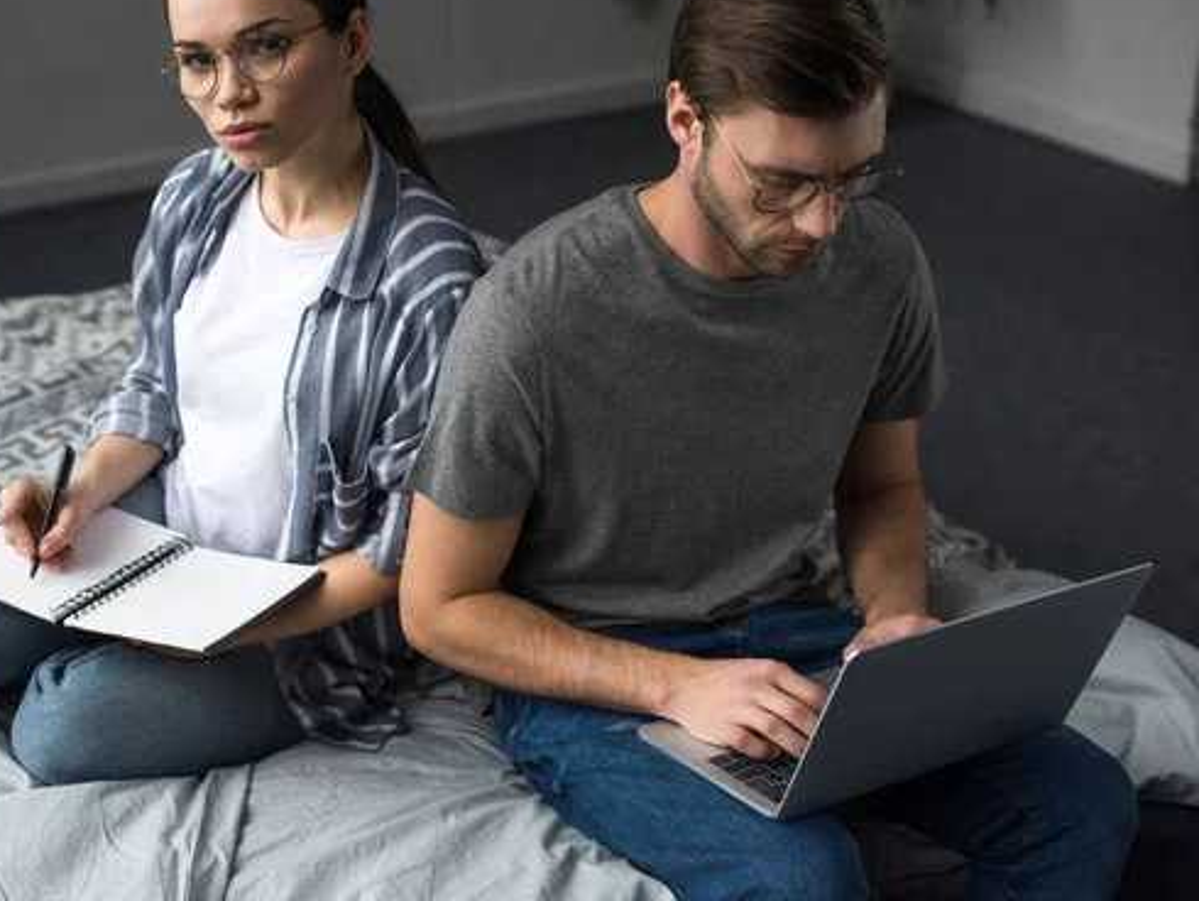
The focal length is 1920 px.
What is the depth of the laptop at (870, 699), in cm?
145.4
